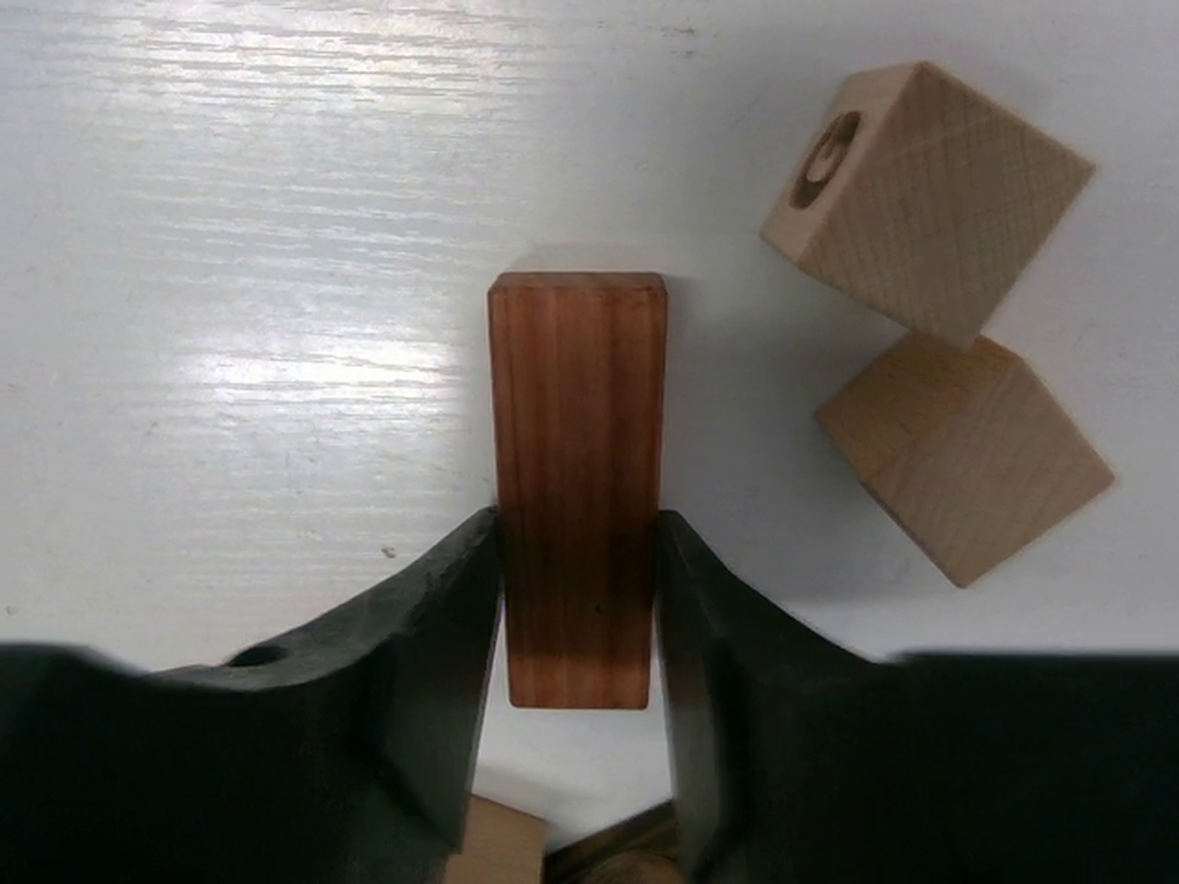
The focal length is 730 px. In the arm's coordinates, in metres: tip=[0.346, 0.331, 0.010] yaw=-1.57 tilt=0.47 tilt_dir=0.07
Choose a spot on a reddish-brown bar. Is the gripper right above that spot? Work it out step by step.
Reddish-brown bar: pixel (575, 487)
Spot straight below the gripper: (578, 528)
Offset right in the picture: about 0.000 m
Offset up in the picture: about 0.016 m
Picture right, in the arm's axes = (cos(yaw), sin(yaw)) = (cos(-1.57), sin(-1.57)) = (0.001, -1.000)
Picture up, in the arm's axes = (-sin(yaw), cos(yaw)) = (1.000, 0.001)
Move = offset right * picture right + offset up * picture up = 0.000 * (0.001, -1.000) + 0.016 * (1.000, 0.001) = (0.016, 0.000) m
Target = tip + move = (0.346, 0.331) + (0.016, 0.000) = (0.362, 0.331) m
Length of the move = sqrt(0.016^2 + 0.000^2) = 0.016 m
Lined up (within 0.02 m)? 0.016 < 0.02, so yes
